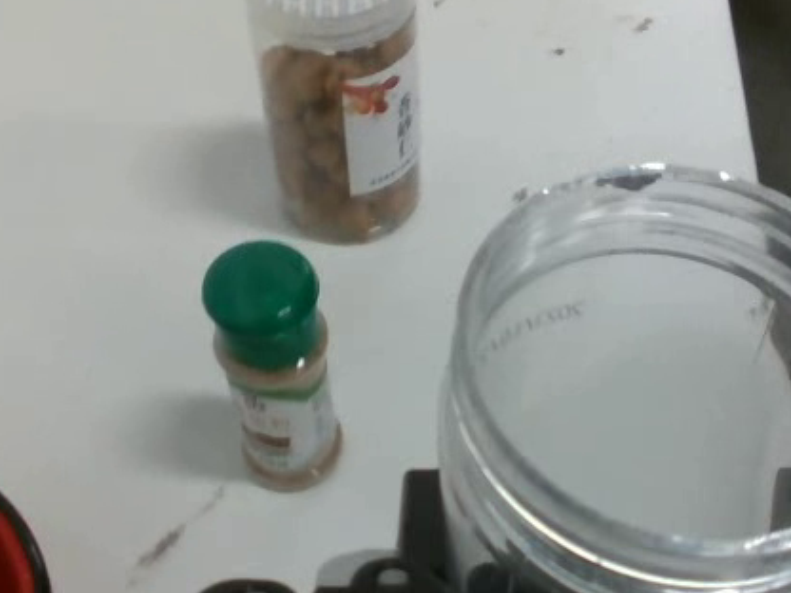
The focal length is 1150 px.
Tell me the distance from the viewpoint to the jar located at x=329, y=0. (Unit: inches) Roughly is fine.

Approximately 16in

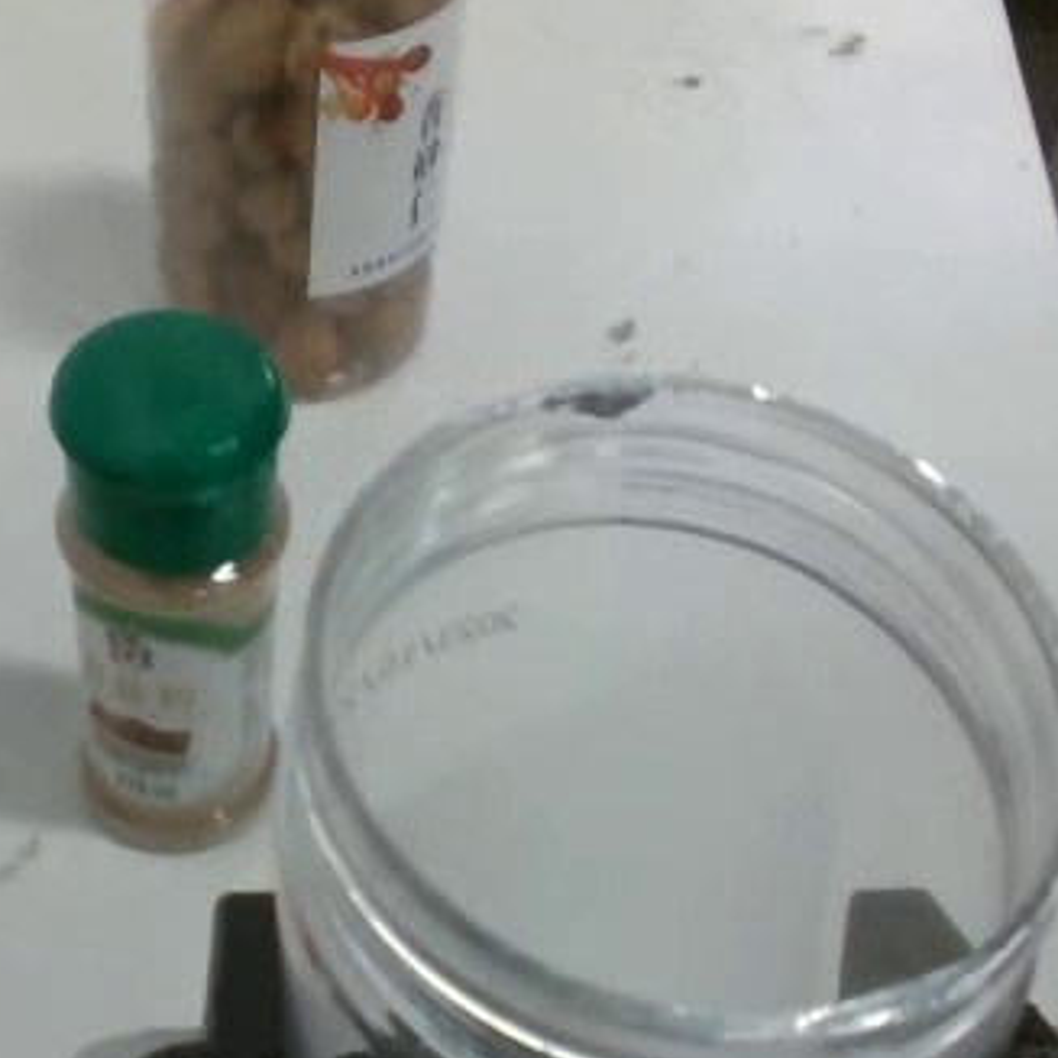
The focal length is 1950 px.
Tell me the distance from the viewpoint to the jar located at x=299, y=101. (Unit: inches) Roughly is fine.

Approximately 15in

